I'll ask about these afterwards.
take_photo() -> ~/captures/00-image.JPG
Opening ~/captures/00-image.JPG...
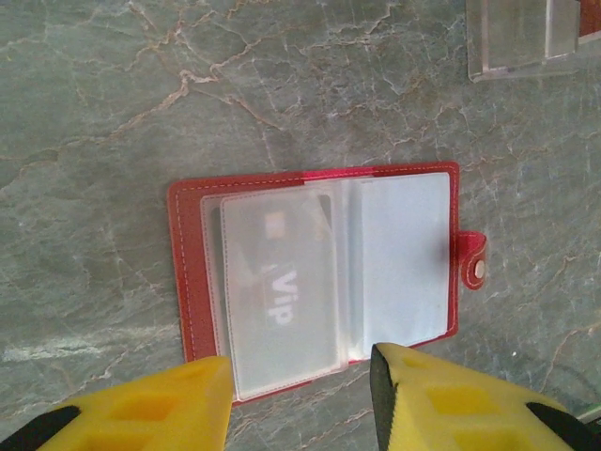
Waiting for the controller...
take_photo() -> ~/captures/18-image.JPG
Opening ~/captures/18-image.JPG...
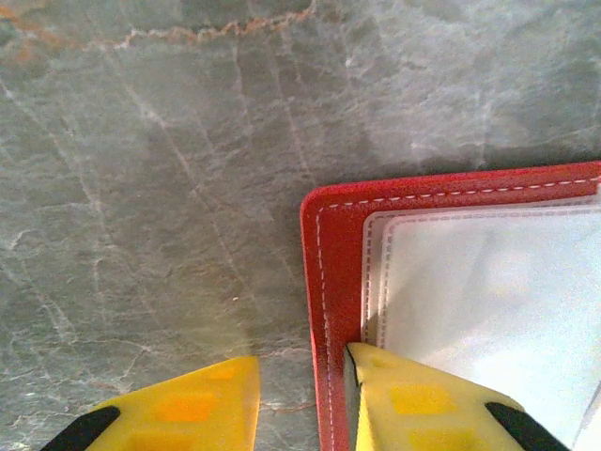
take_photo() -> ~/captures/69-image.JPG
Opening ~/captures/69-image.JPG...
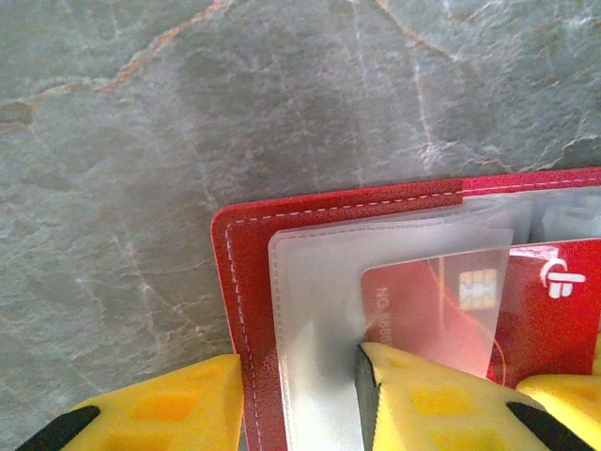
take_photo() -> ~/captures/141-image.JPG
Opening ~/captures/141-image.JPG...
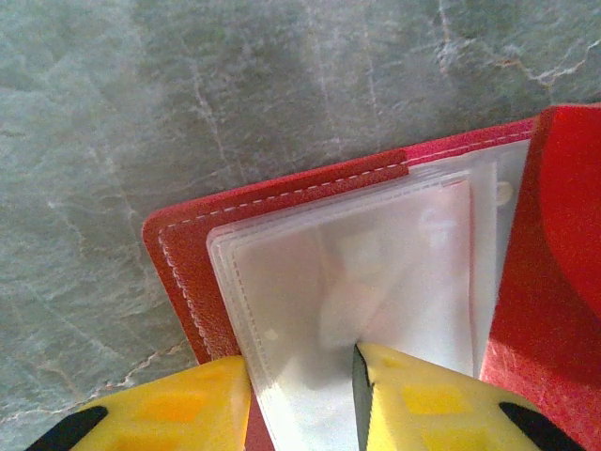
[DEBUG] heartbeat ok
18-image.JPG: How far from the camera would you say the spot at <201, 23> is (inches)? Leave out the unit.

2.4

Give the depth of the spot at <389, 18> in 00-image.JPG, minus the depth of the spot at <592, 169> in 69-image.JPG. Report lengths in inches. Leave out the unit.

3.6

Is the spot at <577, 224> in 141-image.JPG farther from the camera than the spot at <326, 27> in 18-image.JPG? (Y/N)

Y.

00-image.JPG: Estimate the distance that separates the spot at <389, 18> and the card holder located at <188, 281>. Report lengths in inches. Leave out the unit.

6.1

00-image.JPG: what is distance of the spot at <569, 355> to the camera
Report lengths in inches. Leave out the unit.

11.8

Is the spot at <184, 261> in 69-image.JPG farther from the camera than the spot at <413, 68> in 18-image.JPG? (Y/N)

Y.

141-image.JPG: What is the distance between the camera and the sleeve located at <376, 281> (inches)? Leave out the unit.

3.4

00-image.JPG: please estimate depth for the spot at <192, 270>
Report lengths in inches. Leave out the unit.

6.0

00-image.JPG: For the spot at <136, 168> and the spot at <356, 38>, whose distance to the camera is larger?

spot at <356, 38>

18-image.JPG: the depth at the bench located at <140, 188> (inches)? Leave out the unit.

2.9

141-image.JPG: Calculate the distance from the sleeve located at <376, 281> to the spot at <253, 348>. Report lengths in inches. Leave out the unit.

1.3

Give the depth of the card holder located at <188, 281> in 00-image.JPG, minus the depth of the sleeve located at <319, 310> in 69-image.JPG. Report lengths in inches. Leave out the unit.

2.5

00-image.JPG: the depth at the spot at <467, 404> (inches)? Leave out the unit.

2.8

